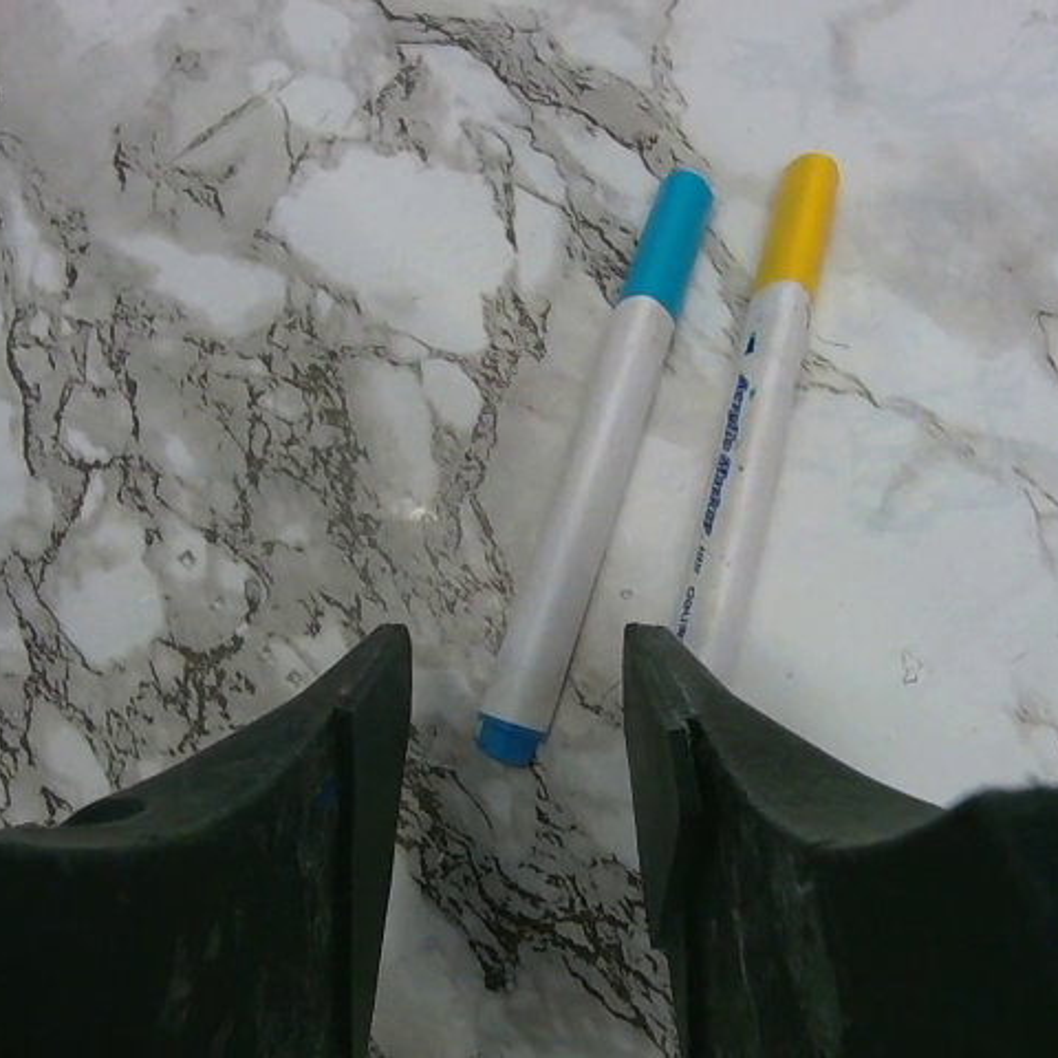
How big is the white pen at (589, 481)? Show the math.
Actual span ≈ 12.4 cm
Opposite edges: (500, 762), (689, 172)
Span in the image = √((689 - 500)² + (762 - 172)²) = 620 px
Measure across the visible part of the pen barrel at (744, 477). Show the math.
Actual span ≈ 1.3 cm
Opposite edges: (712, 471), (777, 485)
Span in the image = √((777 - 712)² + (485 - 471)²) = 66 px
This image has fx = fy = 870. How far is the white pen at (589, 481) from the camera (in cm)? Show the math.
Distance = focal length × actual span / span in the image = 870 × 12.4 / 620 = 17.4 cm
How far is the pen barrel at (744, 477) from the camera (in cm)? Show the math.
Distance = focal length × actual span / span in the image = 870 × 1.3 / 66 = 17.1 cm
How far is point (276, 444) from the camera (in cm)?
18.0
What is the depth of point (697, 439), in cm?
17.6
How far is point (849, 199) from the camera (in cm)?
18.6
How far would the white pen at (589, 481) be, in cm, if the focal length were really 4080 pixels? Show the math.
Distance = focal length × actual span / span in the image = 4080 × 12.4 / 620 = 81.6 cm
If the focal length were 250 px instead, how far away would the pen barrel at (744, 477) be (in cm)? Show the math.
Distance = focal length × actual span / span in the image = 250 × 1.3 / 66 = 4.9 cm
